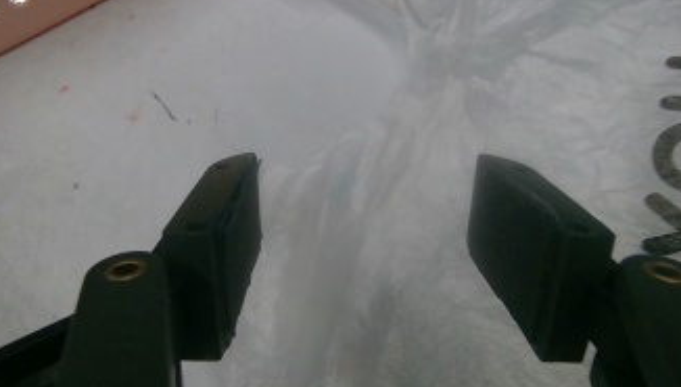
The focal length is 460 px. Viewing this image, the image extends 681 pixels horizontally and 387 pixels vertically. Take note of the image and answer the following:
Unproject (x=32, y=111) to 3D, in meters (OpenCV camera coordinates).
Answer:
(-0.134, -0.036, 0.192)

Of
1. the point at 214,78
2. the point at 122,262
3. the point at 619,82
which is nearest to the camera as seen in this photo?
the point at 122,262

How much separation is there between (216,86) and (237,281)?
4.96 inches

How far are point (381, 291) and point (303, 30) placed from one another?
12.7 centimetres

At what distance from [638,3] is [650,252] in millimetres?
109

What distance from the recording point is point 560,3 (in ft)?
0.610

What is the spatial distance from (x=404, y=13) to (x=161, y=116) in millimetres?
113

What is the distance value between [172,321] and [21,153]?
161 millimetres

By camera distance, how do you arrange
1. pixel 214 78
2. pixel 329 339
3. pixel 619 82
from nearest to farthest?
pixel 329 339 → pixel 619 82 → pixel 214 78

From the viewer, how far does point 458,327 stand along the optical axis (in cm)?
12.6

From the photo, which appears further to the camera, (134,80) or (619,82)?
(134,80)

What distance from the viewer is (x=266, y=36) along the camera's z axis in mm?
204

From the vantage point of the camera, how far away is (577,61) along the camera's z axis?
0.554ft

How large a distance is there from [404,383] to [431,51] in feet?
0.415

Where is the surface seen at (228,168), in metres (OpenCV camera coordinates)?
(-0.024, -0.005, 0.098)

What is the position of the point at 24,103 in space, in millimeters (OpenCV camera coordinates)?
(-141, -40, 195)

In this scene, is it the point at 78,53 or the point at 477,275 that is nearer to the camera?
the point at 477,275

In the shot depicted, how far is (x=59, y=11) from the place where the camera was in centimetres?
21.9

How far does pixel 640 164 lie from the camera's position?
14.6 centimetres

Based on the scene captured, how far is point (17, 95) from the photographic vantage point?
0.199m

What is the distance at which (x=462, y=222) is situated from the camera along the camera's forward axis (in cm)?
14.3

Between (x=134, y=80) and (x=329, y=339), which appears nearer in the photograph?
(x=329, y=339)

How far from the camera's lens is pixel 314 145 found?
16.5cm
